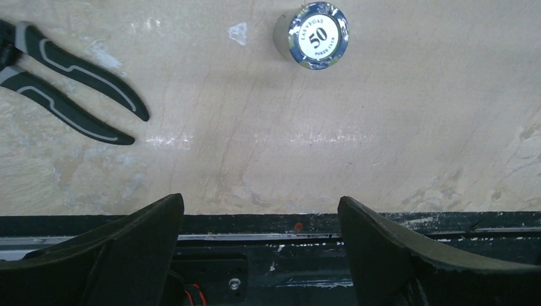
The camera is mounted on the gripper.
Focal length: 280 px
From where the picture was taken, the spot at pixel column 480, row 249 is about 36.7 cm away.
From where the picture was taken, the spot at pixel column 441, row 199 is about 32.7 cm away.
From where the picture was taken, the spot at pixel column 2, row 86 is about 20.9 cm away.
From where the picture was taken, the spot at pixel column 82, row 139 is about 24.4 cm away.
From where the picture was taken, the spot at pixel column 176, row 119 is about 24.7 cm away.
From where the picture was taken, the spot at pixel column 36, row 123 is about 23.3 cm away.
